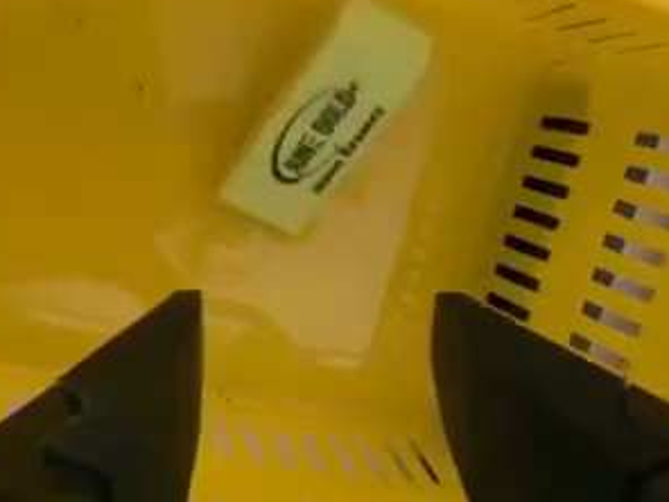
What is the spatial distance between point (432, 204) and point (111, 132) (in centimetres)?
7.2

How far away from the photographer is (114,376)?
0.075 metres

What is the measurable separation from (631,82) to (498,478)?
0.293ft

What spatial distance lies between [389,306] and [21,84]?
93mm

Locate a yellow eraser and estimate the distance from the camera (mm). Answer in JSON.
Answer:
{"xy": [326, 116], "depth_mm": 143}

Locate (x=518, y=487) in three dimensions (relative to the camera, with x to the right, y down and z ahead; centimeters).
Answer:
(2.0, 2.6, 8.5)

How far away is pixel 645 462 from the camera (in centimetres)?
6.5

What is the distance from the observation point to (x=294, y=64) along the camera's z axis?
0.488 ft

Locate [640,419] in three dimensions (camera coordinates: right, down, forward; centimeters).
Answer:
(2.8, 1.5, 7.2)

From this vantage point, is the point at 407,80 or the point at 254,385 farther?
the point at 254,385

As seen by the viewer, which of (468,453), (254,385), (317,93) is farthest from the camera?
(254,385)

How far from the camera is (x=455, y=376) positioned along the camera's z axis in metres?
0.100

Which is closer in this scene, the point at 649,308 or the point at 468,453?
the point at 468,453

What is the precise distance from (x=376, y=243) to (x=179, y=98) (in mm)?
54

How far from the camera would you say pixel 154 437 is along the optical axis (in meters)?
0.073

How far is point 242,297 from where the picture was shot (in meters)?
0.159

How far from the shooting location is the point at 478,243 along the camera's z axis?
174 millimetres

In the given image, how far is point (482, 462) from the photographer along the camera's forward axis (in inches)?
3.67
